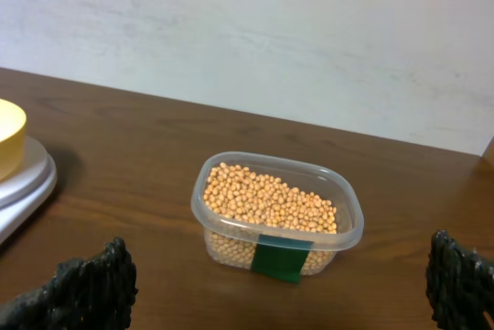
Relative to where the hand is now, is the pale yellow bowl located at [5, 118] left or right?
Left.
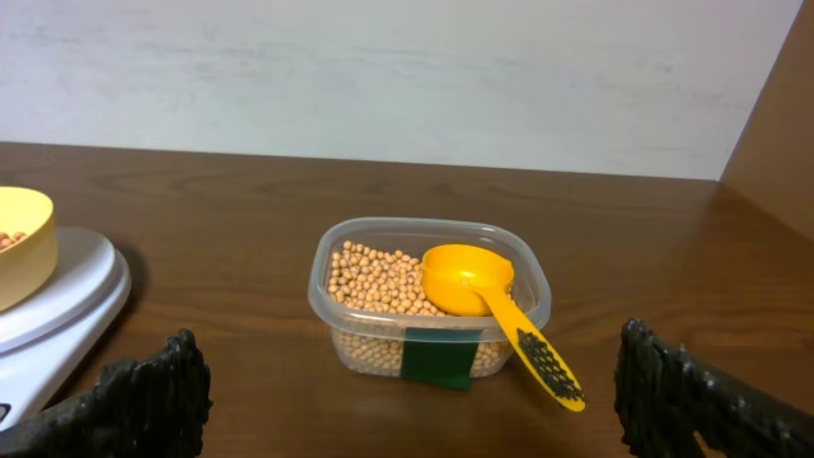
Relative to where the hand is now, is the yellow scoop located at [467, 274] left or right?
Right.
